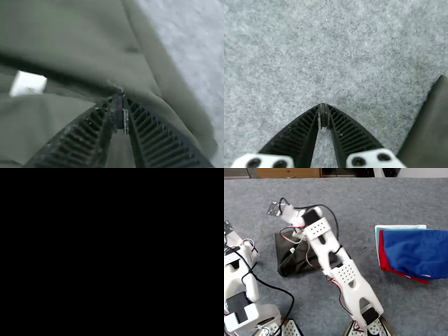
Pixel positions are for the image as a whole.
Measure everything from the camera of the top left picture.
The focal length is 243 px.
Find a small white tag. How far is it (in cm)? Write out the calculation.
Position in the image: (28, 84)
Opposite edges: (26, 94), (31, 73)
Apparent span = √((31 − 26)² + (94 − 73)²) = 22 px
Actual span ≈ 1.4 cm
Depth = focal length × actual span ÷ apparent span = 243 × 1.4 ÷ 22 = 15.5 cm
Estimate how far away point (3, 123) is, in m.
0.153
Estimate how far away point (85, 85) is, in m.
0.158
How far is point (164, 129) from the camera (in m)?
0.105
